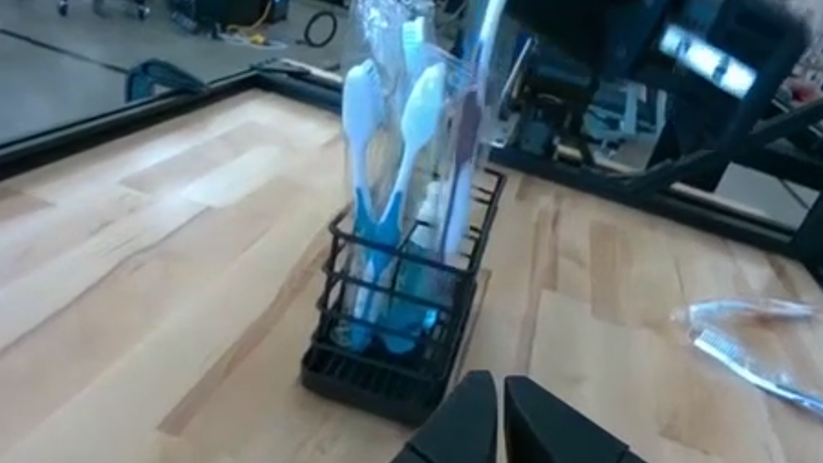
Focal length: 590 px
Operator: Check the distance from my fingertips to the plastic-wrapped toothbrush at (716, 343). Use centimetres. Roughly is fine.
Robot: 42 cm.
Operator: Check the distance from my fingertips to the holder at (394, 383). Use centimetres. Roughly is fine.
Robot: 22 cm.
